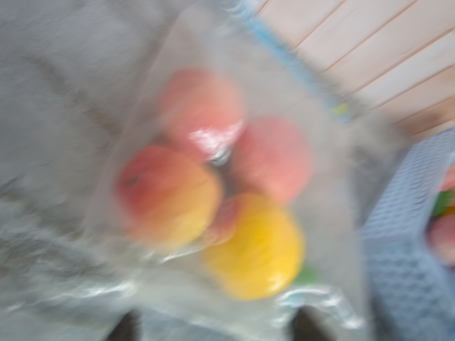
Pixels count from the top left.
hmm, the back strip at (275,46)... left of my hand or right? right
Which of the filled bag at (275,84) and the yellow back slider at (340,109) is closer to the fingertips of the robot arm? the filled bag
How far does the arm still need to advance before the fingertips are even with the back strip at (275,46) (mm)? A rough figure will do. 320 mm
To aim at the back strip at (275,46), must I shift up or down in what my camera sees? up
